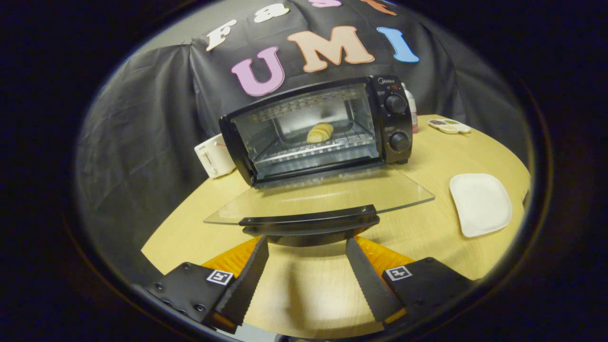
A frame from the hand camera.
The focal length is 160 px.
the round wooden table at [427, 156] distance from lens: 0.287 metres
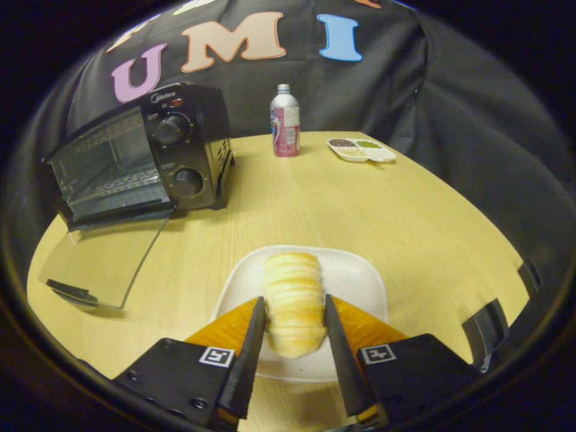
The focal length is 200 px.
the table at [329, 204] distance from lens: 0.287 metres
